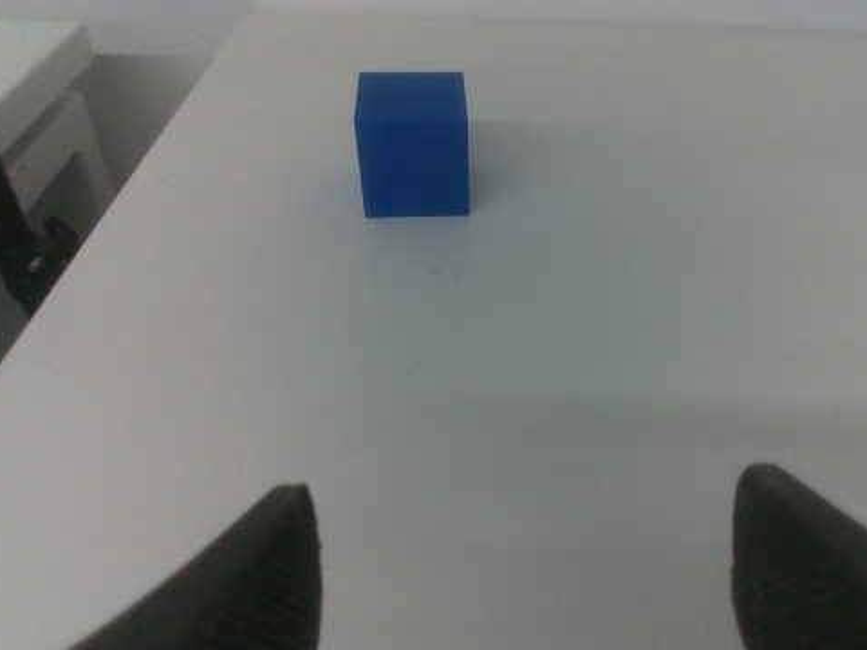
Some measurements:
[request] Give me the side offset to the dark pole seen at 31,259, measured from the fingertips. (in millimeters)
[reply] left by 268 millimeters
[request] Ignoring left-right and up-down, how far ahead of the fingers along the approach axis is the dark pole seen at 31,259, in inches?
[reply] about 13 inches
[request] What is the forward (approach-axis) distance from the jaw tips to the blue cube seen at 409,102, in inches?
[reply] about 11 inches
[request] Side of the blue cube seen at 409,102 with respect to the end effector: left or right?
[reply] left
